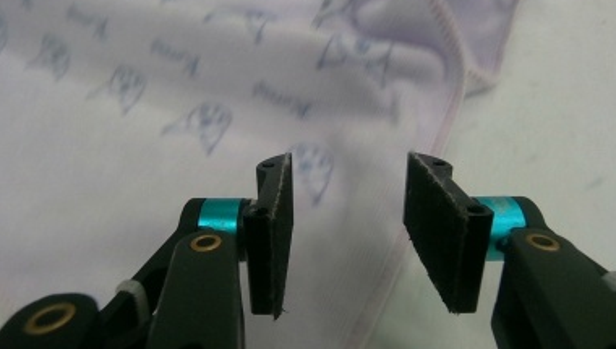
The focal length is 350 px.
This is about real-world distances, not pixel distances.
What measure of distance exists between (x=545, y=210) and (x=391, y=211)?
0.209ft

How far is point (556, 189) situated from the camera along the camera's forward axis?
133 mm

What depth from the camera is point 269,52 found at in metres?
0.16

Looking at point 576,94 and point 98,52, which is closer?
point 576,94

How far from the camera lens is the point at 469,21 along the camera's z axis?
16.9 cm

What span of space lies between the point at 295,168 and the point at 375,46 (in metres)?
0.07

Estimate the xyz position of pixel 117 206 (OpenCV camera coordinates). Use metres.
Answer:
(-0.075, 0.013, 0.140)

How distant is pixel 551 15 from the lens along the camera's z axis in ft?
0.64

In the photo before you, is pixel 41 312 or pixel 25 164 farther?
pixel 25 164

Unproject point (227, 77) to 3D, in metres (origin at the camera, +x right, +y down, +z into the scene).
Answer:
(-0.037, -0.045, 0.162)

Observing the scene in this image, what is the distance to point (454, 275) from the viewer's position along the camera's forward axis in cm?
7.2

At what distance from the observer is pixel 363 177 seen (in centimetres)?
12.0

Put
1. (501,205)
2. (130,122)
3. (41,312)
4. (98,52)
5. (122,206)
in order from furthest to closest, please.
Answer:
(98,52)
(130,122)
(122,206)
(501,205)
(41,312)

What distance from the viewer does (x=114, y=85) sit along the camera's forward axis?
17.2cm

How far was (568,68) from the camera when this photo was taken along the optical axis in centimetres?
17.0

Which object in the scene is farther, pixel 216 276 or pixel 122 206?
pixel 122 206

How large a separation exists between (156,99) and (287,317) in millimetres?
115

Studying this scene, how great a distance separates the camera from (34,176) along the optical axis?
15.2 cm

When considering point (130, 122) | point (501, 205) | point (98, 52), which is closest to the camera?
point (501, 205)

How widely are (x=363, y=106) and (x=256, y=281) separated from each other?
9.0 centimetres

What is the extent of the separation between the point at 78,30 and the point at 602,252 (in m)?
0.25

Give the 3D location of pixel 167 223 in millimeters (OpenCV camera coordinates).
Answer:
(-50, 17, 127)

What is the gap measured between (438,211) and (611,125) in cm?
12.6
